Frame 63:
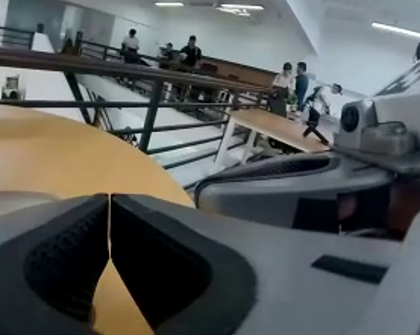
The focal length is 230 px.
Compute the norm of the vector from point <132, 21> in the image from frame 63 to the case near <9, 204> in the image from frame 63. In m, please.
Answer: About 5.84 metres apart.
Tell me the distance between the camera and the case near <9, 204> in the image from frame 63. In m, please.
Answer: Around 0.28 metres.
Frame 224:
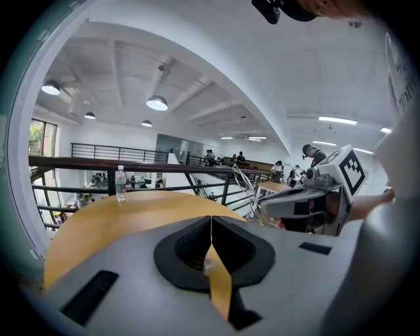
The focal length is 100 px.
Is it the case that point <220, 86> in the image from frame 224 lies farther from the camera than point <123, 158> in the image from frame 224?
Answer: No.
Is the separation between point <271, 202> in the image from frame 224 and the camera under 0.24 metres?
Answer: Yes.
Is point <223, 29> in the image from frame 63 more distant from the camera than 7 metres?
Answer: No.
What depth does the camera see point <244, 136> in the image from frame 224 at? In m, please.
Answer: Estimated at 5.05 metres.
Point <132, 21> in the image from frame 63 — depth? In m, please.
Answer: I'd say 4.66 metres.
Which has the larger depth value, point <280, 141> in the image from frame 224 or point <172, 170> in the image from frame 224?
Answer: It's point <280, 141> in the image from frame 224.
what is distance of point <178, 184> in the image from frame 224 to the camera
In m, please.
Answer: Maybe 3.86 metres.
